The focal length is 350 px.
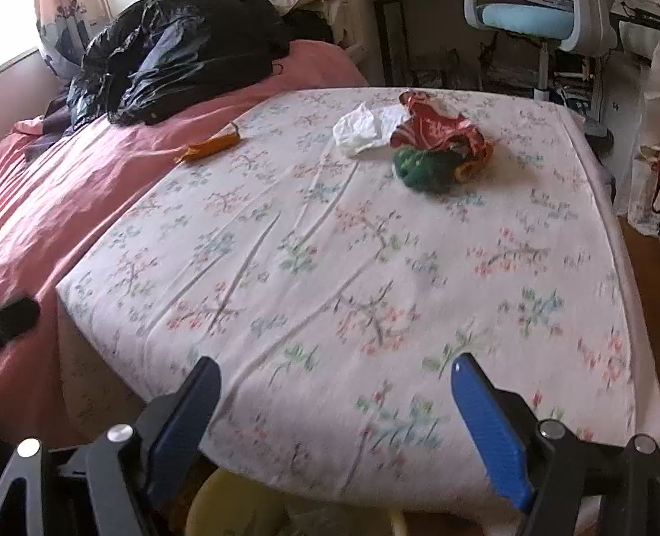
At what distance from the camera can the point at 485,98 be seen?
1.412 feet

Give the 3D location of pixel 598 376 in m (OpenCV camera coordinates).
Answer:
(0.141, 0.057, 0.139)

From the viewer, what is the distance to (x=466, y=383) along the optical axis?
0.323 feet

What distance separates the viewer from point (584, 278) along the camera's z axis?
0.187 metres

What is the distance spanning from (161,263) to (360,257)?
17.3 cm

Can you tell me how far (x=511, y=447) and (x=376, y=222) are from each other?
0.224 m

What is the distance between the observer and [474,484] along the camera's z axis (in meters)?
0.135

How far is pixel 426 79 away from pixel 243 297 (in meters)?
1.418

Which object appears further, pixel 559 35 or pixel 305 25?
pixel 305 25

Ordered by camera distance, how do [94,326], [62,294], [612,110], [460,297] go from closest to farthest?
[460,297]
[94,326]
[62,294]
[612,110]

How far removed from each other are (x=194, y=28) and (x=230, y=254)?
580 mm

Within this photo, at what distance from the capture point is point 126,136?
0.454m

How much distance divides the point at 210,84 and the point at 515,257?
55.7 centimetres

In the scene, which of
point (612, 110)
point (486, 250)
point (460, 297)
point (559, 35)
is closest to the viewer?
point (460, 297)

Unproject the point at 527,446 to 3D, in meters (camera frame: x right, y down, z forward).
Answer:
(0.045, 0.041, 0.064)

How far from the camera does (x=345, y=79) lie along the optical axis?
0.742 meters

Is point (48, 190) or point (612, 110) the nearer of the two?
point (48, 190)

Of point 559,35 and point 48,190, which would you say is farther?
point 559,35

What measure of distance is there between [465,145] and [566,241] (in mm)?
120

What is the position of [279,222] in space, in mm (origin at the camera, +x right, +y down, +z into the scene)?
(-43, -39, 297)

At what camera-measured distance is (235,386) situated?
0.625ft

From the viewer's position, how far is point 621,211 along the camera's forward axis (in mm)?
783

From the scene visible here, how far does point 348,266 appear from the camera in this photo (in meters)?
0.244
